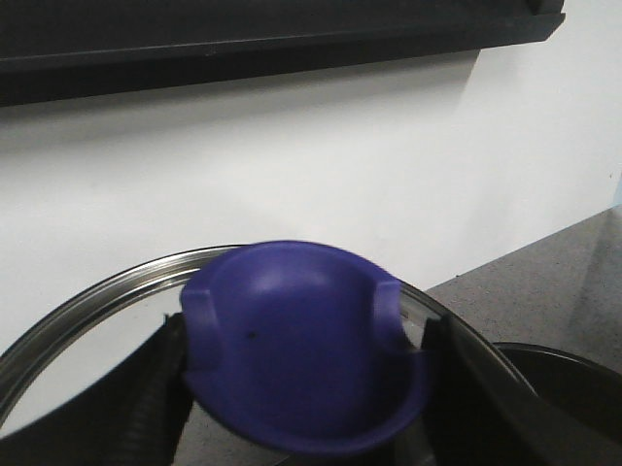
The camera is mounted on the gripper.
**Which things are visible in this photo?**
The photo shows a steel-rimmed glass lid with a purple knob, a white wall, a dark shelf-like object, a speckled grey surface and a dark round object.

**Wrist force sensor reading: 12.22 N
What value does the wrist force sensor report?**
The wrist force sensor reports 12.22 N.

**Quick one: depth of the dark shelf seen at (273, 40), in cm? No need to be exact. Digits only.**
27

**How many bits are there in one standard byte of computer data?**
Eight bits

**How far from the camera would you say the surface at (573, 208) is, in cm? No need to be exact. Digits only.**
72

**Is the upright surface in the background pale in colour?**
Yes, it is.

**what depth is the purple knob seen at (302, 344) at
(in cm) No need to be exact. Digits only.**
12

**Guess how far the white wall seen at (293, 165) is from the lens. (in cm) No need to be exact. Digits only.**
40

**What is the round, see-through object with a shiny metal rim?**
A glass lid

